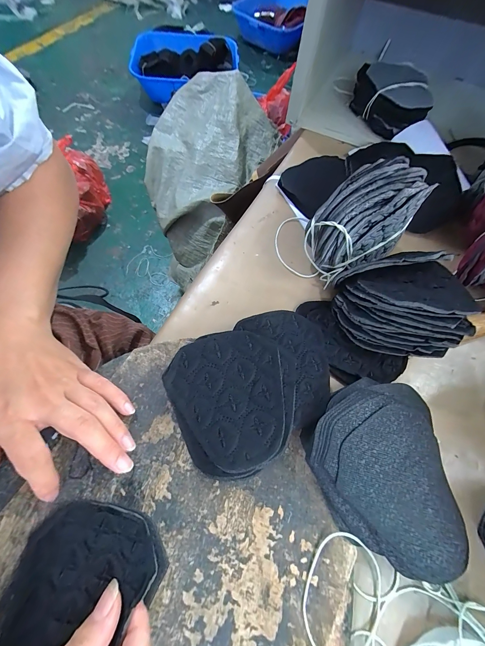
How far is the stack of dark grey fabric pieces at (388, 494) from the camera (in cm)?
21.4
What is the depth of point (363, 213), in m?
0.252
